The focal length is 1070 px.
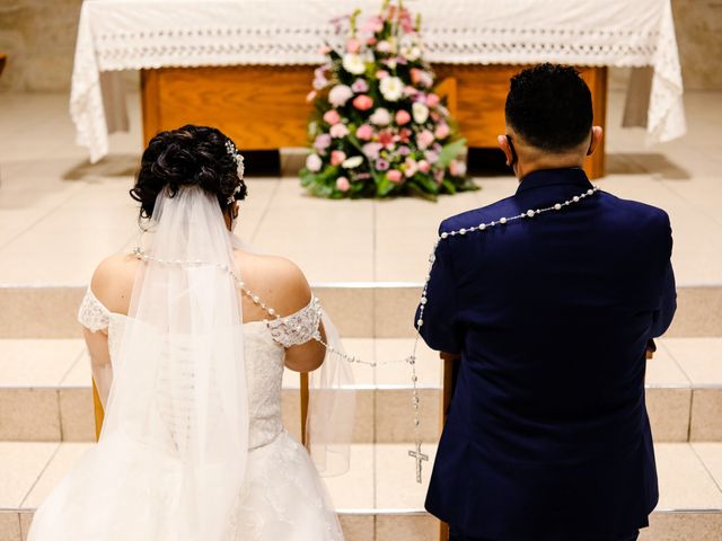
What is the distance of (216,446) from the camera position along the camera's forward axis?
2250 mm

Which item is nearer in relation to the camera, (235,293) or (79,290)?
(235,293)

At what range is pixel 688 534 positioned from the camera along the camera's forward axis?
3.14 m

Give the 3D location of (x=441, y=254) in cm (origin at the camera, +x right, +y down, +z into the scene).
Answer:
(14, -3, 184)

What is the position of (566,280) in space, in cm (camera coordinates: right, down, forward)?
(35, 2, 181)

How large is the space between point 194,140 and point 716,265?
8.70 ft

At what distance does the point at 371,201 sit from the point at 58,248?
1.63 metres

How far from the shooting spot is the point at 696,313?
3936mm

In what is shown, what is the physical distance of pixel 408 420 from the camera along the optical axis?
11.6 ft

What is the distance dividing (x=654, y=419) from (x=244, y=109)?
2.97m

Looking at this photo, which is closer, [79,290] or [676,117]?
[79,290]

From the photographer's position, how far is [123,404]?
229 cm

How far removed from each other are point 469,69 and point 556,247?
3.97 meters

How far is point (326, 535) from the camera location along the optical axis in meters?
2.38

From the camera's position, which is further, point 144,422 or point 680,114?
point 680,114

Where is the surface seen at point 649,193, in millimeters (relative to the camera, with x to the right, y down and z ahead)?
(1473, -395, 5473)

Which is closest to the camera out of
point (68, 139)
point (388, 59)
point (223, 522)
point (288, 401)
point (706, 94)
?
point (223, 522)

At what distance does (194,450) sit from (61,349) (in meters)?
1.81

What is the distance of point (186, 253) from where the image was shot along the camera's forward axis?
89.4 inches

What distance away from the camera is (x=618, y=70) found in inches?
396

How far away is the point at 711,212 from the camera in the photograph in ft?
16.8

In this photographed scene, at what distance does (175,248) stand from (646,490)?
1.07 metres

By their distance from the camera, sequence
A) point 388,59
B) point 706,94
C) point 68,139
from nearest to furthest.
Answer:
point 388,59, point 68,139, point 706,94
